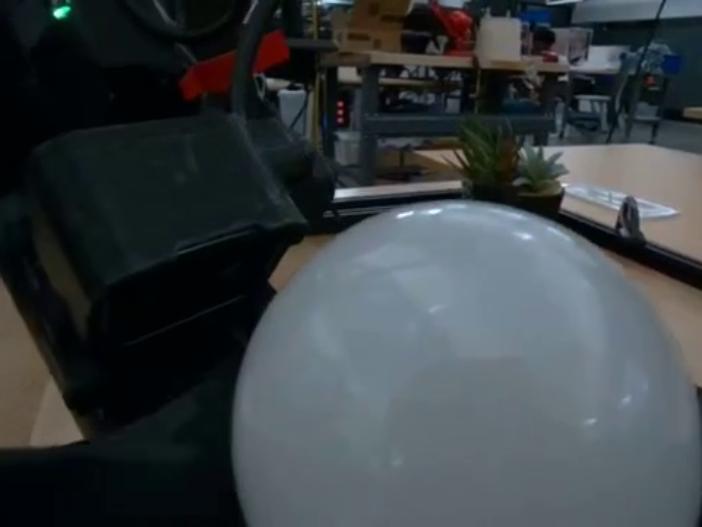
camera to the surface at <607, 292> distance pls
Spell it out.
Seven centimetres
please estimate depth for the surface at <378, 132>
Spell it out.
Two hundred forty-seven centimetres
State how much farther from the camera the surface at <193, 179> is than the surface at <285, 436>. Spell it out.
Four centimetres
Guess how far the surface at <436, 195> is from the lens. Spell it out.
Sixty centimetres
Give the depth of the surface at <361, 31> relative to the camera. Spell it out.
Two hundred thirty-four centimetres
